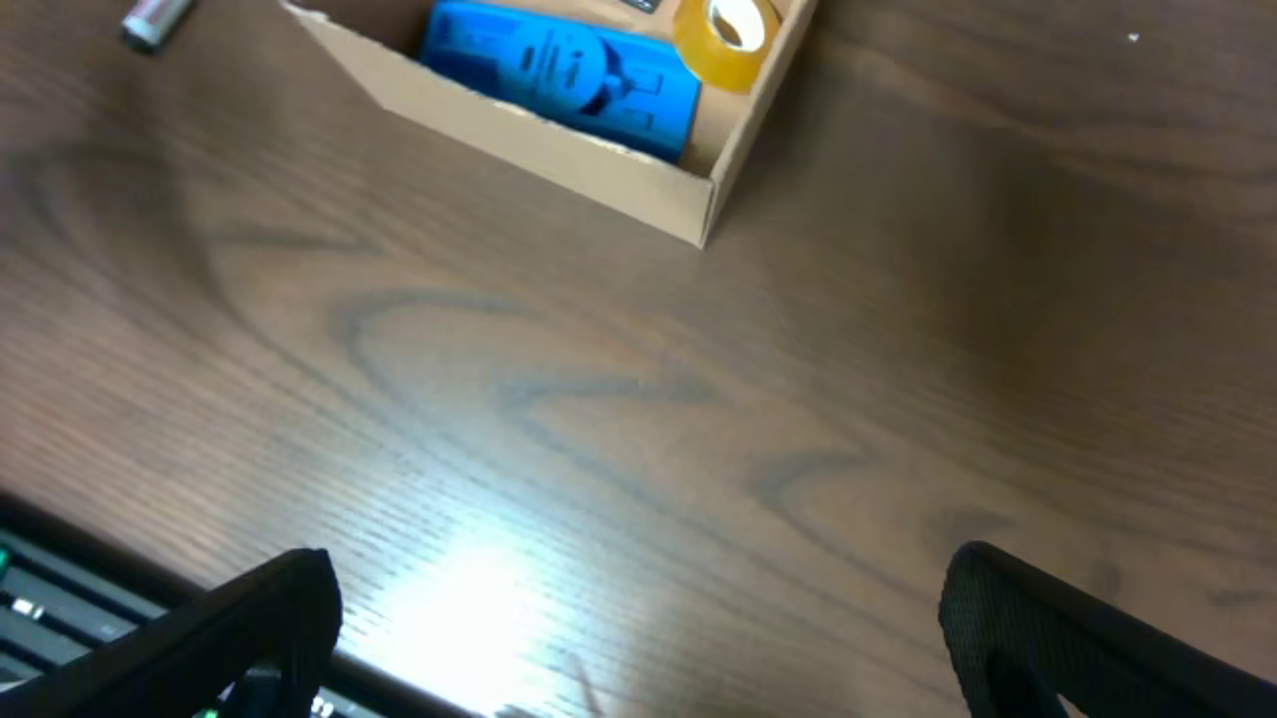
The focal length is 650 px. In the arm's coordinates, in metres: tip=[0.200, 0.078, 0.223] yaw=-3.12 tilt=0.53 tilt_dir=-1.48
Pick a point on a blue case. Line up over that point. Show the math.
Blue case: at (601, 78)
Where the gripper would land: (654, 470)
Gap right in the picture ≈ -0.025 m
Gap up in the picture ≈ 0.194 m
Picture right, in the arm's axes = (cos(yaw), sin(yaw)) = (cos(-3.12), sin(-3.12)) = (-1.000, -0.022)
Picture up, in the arm's axes = (-sin(yaw), cos(yaw)) = (0.022, -1.000)
Move = gap right × picture right + gap up × picture up = -0.025 × (-1.000, -0.022) + 0.194 × (0.022, -1.000) = (0.029, -0.193) m
Goal = tip + move = (0.200, 0.078) + (0.029, -0.193) = (0.229, -0.115) m
Distance to move = √(0.029² + (-0.193)²) = 0.195 m
Lined up before the move (within 0.02 m)? 0.195 ≥ 0.02, so no
